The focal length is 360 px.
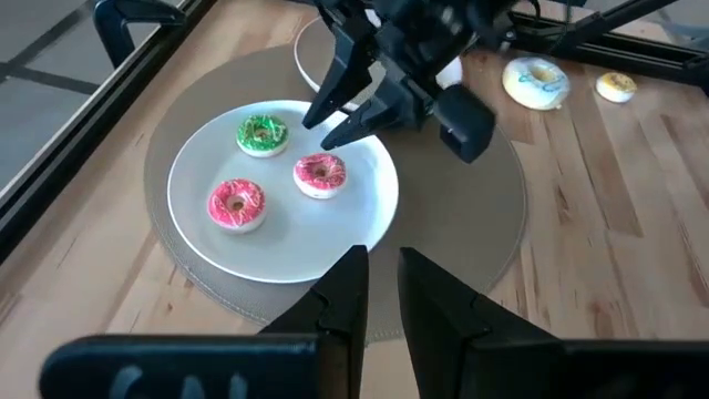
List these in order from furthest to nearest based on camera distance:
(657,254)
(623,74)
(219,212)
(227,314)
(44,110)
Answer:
(44,110) → (623,74) → (657,254) → (219,212) → (227,314)

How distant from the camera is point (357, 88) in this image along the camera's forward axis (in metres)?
0.311

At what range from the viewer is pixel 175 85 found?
16.22 inches

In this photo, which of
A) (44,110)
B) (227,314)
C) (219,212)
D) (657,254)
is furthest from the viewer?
(44,110)

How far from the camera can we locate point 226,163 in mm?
347

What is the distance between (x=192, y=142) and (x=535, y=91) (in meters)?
0.408

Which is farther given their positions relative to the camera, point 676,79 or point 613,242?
point 676,79

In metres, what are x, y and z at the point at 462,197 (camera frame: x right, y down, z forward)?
(0.108, -0.006, 0.367)

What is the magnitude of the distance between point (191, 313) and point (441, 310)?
255mm

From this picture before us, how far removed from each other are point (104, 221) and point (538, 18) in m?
0.630

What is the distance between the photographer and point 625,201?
395 mm

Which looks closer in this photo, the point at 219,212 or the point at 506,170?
the point at 219,212

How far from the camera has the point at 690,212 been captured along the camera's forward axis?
398 mm

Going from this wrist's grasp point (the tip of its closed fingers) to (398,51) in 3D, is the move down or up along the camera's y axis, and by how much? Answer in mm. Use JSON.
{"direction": "up", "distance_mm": 131}

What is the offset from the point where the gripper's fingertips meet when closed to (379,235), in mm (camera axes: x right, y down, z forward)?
(9, 8, 196)

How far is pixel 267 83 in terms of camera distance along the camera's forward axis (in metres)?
0.430

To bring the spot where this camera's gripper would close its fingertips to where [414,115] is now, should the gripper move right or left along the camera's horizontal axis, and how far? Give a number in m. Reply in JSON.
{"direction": "right", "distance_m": 0.034}

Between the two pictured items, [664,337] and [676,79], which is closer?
[664,337]

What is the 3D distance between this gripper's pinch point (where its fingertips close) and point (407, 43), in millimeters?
200

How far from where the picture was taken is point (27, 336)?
0.249 metres

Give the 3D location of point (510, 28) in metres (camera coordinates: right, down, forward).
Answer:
(0.225, -0.257, 0.523)

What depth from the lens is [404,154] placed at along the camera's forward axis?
1.282 ft

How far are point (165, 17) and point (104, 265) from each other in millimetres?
319

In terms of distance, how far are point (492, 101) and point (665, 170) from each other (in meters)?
0.223

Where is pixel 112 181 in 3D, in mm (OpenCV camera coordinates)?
(-226, -21, 329)

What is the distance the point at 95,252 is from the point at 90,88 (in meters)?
1.755

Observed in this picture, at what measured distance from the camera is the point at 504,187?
382mm
